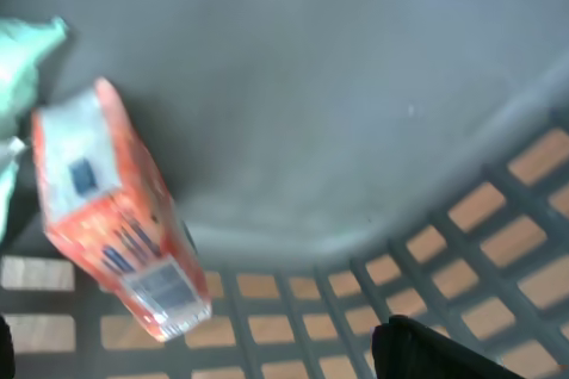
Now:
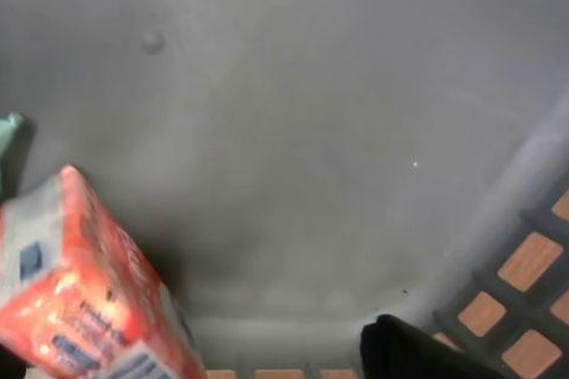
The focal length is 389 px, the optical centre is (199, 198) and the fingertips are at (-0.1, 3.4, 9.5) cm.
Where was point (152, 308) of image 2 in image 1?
[173, 220]
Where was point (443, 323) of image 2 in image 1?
[394, 250]
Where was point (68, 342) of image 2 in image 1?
[115, 252]
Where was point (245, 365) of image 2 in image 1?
[228, 269]
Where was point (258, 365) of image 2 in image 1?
[239, 270]
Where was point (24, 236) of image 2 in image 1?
[69, 151]
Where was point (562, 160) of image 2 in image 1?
[531, 125]
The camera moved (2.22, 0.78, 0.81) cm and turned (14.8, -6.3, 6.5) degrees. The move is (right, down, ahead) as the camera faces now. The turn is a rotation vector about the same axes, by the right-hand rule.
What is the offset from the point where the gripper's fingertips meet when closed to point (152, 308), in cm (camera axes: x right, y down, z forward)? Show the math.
Same point in image 1: (173, 220)
Lens distortion: small
With the camera's turn undone = (173, 220) rotated by (-14.8, 6.3, -6.5) degrees = (224, 325)
Parallax in x = 224 - 152 = 72 px
Pixels from centre = 224 - 199 = 25 px
Depth = (focal length * move right - pixels from centre * move ahead) / parallax = (389 * 2.22 - 25 * 0.81) / 72 = (863.58 - 20.25) / 72 = 843.33 / 72 = 11.7 cm
Right of the camera = (x - centre x) * depth / focal length = (152 - 199) * 11.7 / 389 = -1.4 cm
Down from the camera = (y - centre y) * depth / focal length = (308 - 198) * 11.7 / 389 = 3.3 cm
Offset = (right, down, depth) - fingertips = (-1.4, 3.3, 11.7) - (-0.1, 3.4, 9.5) = (-1.3, -0.1, 2.2) cm
Between the fingers? no
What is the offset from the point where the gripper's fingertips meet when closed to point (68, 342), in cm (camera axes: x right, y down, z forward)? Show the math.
Same point in image 1: (115, 252)
Lens distortion: small
With the camera's turn undone = (115, 252) rotated by (-14.8, 6.3, -6.5) degrees = (167, 366)
Parallax in x = 167 - 68 = 99 px
Pixels from centre = 167 - 199 = -32 px
Depth = (focal length * move right - pixels from centre * move ahead) / parallax = (389 * 2.22 - (-32) * 0.81) / 99 = (863.58 - (-25.92)) / 99 = 889.5 / 99 = 9.0 cm
Right of the camera = (x - centre x) * depth / focal length = (68 - 199) * 9.0 / 389 = -3.0 cm
Down from the camera = (y - centre y) * depth / focal length = (342 - 198) * 9.0 / 389 = 3.3 cm
Offset = (right, down, depth) - fingertips = (-3.0, 3.3, 9.0) - (-0.1, 3.4, 9.5) = (-2.9, -0.1, -0.5) cm
Between the fingers? maybe
